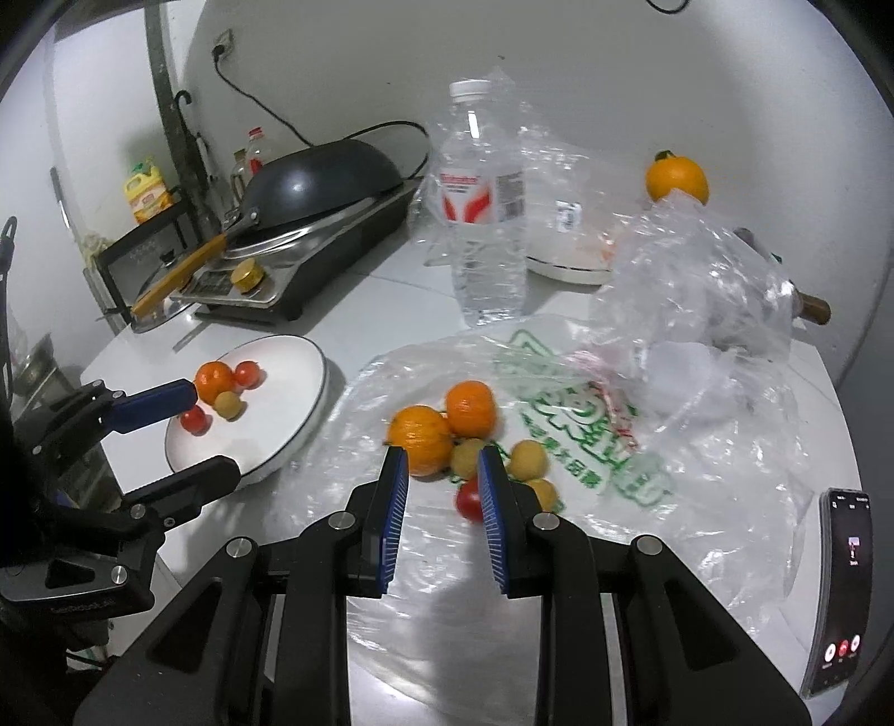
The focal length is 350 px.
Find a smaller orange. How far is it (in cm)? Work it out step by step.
Position in the image: (470, 399)
Opposite edges: (471, 380), (471, 437)
Apparent size = 437 − 380 = 57 px
True size ≈ 3.8 cm
Depth = focal length × true size / apparent size = 350 × 3.8 / 57 = 23.3 cm
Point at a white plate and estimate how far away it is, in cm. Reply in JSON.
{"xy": [284, 409], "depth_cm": 28.3}
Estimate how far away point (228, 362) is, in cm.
32.0
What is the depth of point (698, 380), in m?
0.177
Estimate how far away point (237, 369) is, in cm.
30.1
